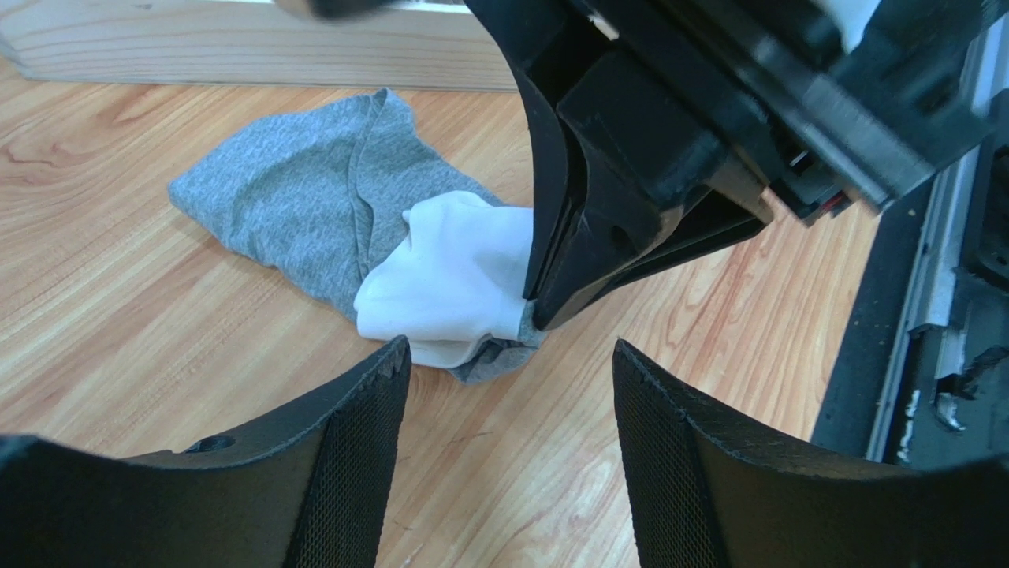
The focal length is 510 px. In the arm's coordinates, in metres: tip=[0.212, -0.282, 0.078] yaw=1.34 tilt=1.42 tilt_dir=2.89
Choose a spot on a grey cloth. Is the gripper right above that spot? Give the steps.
Grey cloth: at (299, 192)
Where the gripper would land: (509, 354)
Error right in the image ≈ -0.089 m
Error up in the image ≈ 0.092 m
Image right, in the arm's axes = (cos(yaw), sin(yaw)) = (cos(1.34), sin(1.34)) = (0.229, 0.973)
Image up, in the arm's axes = (-sin(yaw), cos(yaw)) = (-0.973, 0.229)
Move = error right * image right + error up * image up = -0.089 * (0.229, 0.973) + 0.092 * (-0.973, 0.229) = (-0.110, -0.066) m
Target = tip + move = (0.212, -0.282) + (-0.110, -0.066) = (0.102, -0.348) m
Distance to move = sqrt((-0.110)^2 + (-0.066)^2) = 0.128 m
Lined up (within 0.02 m)? 0.128 >= 0.02, so no
